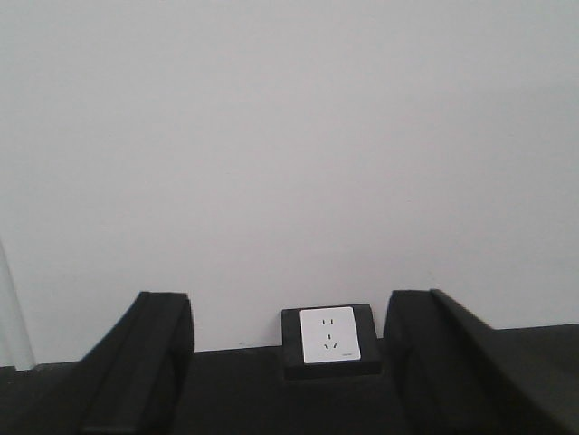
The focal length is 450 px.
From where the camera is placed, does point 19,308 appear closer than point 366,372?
No

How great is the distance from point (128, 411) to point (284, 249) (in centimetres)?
63.3

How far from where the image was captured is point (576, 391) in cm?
7.3

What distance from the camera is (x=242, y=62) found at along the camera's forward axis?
0.624 meters

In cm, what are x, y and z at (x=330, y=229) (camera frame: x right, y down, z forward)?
(6.4, 4.2, 69.7)

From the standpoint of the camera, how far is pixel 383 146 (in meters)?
0.660

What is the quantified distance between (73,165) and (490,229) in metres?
0.638

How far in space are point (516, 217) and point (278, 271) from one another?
0.378 m

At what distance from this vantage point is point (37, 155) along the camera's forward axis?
0.655m

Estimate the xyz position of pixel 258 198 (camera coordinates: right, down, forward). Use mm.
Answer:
(-48, -6, 680)

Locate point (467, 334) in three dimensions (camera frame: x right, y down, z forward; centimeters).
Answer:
(3.7, 2.8, 9.4)

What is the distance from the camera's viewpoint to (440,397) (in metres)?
0.079

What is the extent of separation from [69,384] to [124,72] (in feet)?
2.013

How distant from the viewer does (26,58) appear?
2.021 ft

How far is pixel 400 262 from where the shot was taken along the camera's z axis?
715 millimetres

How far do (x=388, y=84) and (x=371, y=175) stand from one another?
132 millimetres

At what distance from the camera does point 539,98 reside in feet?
2.113

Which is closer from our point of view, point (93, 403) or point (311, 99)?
point (93, 403)

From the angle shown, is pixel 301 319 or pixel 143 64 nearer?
pixel 143 64

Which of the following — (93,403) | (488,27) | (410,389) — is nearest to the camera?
(93,403)

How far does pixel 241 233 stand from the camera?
2.284 ft

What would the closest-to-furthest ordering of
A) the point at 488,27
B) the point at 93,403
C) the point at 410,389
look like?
the point at 93,403 < the point at 410,389 < the point at 488,27

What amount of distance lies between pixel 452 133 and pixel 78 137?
543mm
